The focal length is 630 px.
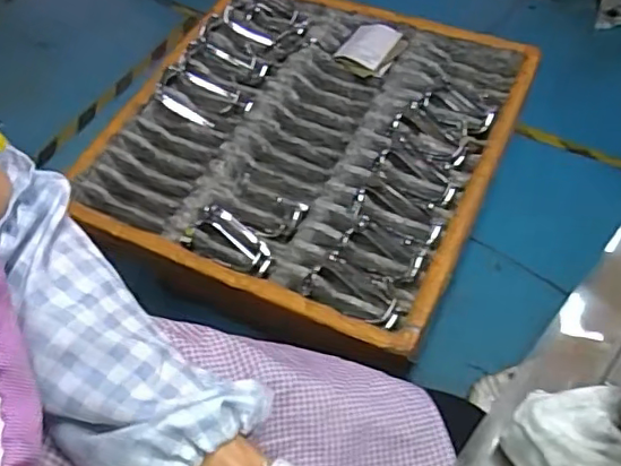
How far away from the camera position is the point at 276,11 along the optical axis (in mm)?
1093

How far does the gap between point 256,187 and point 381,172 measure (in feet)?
0.605

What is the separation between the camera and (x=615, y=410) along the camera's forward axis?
0.366 meters

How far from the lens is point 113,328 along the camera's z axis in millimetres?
374

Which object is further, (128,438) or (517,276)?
(517,276)

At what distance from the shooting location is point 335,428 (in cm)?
55.5

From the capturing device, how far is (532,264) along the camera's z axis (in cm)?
138.9

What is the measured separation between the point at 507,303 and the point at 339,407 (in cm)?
88.3

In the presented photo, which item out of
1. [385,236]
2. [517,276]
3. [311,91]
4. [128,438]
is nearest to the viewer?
[128,438]

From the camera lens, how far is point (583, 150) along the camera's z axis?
5.146 feet

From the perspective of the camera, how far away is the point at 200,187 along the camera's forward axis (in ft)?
2.909

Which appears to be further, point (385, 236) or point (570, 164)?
point (570, 164)

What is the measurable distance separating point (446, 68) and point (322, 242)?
0.399m

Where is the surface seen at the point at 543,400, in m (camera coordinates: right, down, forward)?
(0.141, 0.101, 0.383)

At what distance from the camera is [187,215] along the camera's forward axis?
33.91 inches

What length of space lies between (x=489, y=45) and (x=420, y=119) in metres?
0.194

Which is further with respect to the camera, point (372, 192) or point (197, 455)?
point (372, 192)

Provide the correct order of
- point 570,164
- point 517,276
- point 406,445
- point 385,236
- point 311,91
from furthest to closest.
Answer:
point 570,164 > point 517,276 > point 311,91 > point 385,236 > point 406,445

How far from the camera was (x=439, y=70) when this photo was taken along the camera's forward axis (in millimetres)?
989

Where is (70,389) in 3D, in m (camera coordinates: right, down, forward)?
(-0.132, 0.086, 0.354)

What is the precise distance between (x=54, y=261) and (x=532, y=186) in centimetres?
130.0

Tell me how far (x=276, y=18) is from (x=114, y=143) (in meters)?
0.363

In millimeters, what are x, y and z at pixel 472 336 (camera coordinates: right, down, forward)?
(340, 217, 1333)
